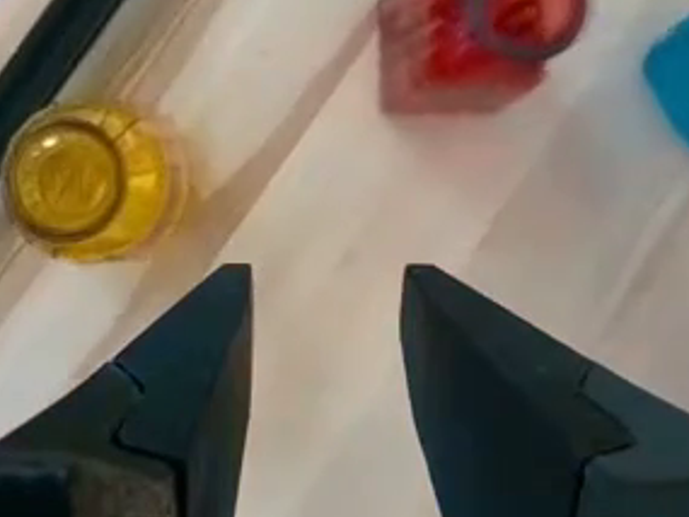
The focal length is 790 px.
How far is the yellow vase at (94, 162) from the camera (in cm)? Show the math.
True span ≈ 4.6 cm
Edge pixels: (94, 105), (94, 259)
Span in pixels = 259 - 105 = 154 px
Distance = focal length × true span / span in pixels = 790 × 4.6 / 154 = 23.6 cm
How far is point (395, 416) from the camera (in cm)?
33.2
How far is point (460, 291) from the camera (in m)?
0.095
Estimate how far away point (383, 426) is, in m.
0.332
